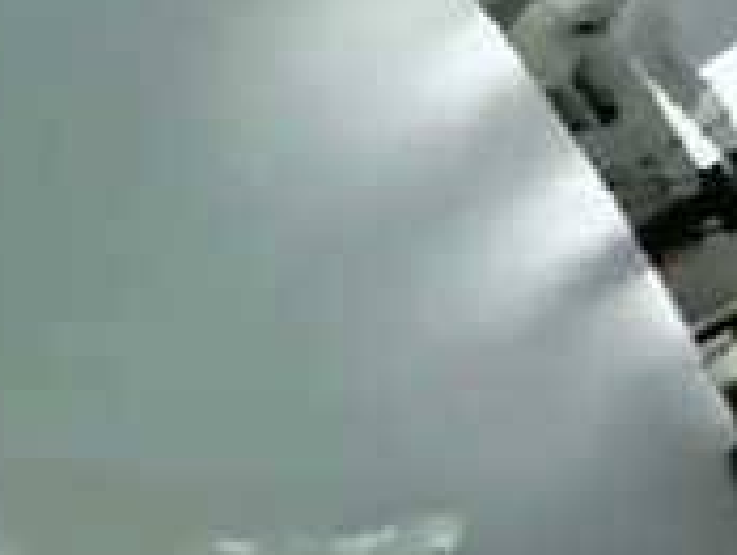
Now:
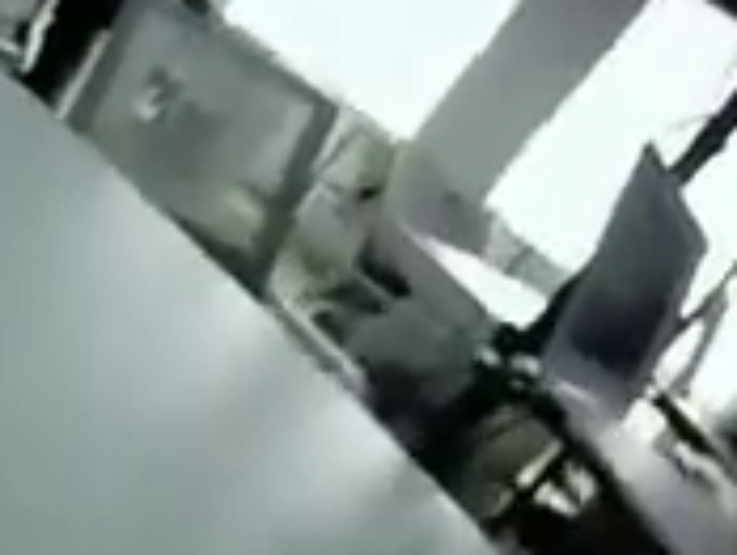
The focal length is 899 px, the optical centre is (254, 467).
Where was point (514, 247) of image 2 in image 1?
[717, 114]
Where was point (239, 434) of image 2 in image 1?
[484, 137]
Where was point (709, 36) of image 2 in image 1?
out of view
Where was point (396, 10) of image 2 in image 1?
out of view
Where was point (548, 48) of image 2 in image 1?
out of view
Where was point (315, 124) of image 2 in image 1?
out of view
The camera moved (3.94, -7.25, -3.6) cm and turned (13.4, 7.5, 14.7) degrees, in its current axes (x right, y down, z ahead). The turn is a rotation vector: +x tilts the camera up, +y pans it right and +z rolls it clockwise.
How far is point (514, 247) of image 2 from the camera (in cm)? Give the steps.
In image 1: (717, 114)
Lens distortion: too large to triangulate
Depth by eye ≈ 412.6 cm
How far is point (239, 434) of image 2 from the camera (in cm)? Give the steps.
In image 1: (484, 137)
Lens distortion: too large to triangulate
Depth by eye ≈ 57.0 cm
